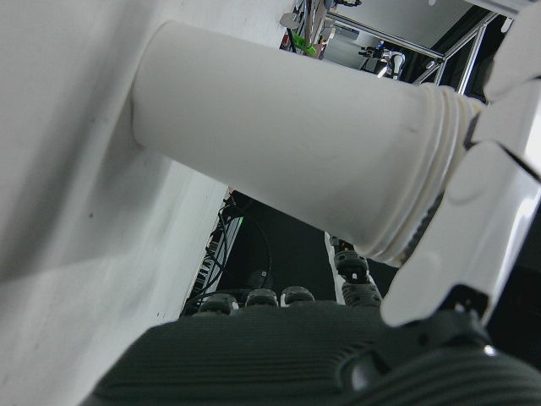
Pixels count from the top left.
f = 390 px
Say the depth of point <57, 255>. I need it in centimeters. 13.8 cm
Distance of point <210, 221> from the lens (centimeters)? 46.9 cm
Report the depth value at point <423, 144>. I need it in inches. 5.2 in
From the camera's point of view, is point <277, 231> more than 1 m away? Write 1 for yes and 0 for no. 0
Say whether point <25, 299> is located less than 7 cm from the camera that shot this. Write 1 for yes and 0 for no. 0
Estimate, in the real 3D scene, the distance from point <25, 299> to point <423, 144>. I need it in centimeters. 14.1 cm
